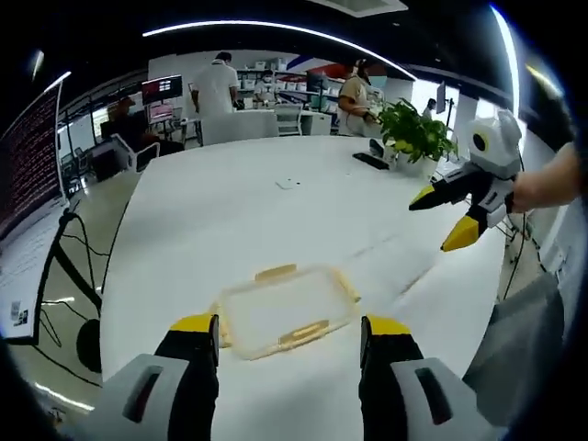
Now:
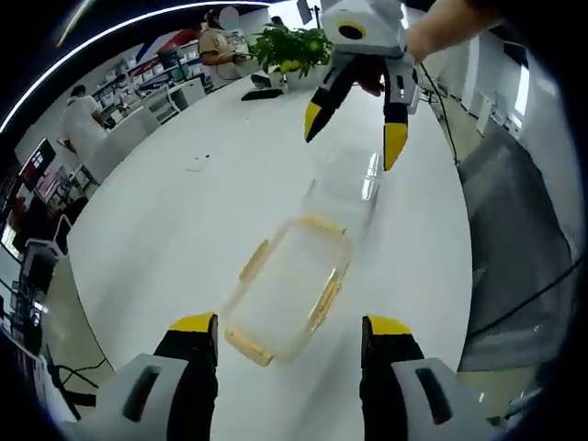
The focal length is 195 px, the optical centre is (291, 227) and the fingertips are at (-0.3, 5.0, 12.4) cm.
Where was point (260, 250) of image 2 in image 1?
[285, 268]
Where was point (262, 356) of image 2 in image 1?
[223, 337]
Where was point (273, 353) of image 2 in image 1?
[233, 343]
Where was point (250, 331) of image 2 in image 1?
[230, 320]
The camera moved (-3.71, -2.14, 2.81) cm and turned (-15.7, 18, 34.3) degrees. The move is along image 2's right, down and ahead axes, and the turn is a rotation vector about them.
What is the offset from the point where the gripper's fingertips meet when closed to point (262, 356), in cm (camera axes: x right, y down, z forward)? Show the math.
Match in image 1: (223, 337)
Lens distortion: too large to triangulate
Depth: about 18.5 cm
Right of the camera: about -3.3 cm
Down from the camera: about 14.6 cm
Offset = (right, down, depth) - fingertips = (-3.3, 14.6, 18.5) - (-0.3, 5.0, 12.4) = (-3.0, 9.6, 6.1) cm
Is that point where the fingertips would close? no
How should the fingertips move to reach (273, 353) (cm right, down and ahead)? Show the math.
Match in image 1: (233, 343)
Lens distortion: too large to triangulate
Depth: about 18.7 cm
Right of the camera: about -2.0 cm
Down from the camera: about 14.2 cm
Offset = (right, down, depth) - fingertips = (-2.0, 14.2, 18.7) - (-0.3, 5.0, 12.4) = (-1.7, 9.2, 6.3) cm
Is that point where the fingertips would close? no
